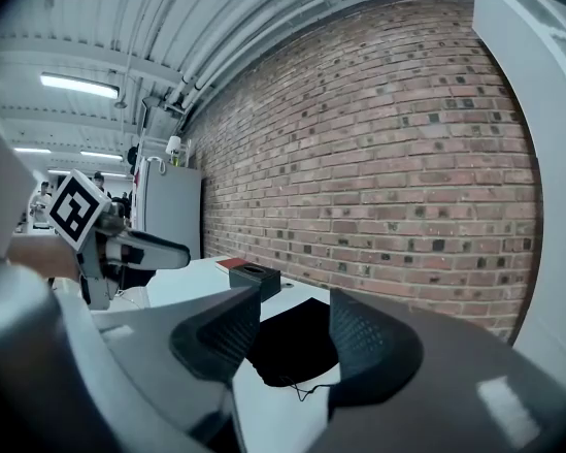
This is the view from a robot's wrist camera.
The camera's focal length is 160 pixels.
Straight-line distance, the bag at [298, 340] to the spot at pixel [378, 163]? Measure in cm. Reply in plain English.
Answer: The actual distance between the bag at [298, 340] and the spot at pixel [378, 163] is close to 64 centimeters.
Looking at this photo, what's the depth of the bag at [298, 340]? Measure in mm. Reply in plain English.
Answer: In this image, the depth of the bag at [298, 340] is roughly 361 millimeters.
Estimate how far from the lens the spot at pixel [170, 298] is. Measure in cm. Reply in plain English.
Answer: The spot at pixel [170, 298] sits 53 centimeters from the camera.
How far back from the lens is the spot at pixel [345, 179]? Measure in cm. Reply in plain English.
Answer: From where the picture was taken, the spot at pixel [345, 179] is about 59 centimeters away.
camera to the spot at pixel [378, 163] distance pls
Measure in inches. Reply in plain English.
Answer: The distance from the camera to the spot at pixel [378, 163] is 20 inches.
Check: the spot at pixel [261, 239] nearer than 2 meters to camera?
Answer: Yes
